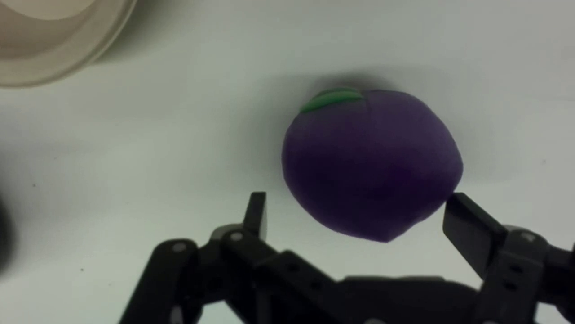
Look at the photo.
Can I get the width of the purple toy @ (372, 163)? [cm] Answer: The purple toy @ (372, 163): about 7.5 cm.
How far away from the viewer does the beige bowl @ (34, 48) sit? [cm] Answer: Estimated at 16.2 cm.
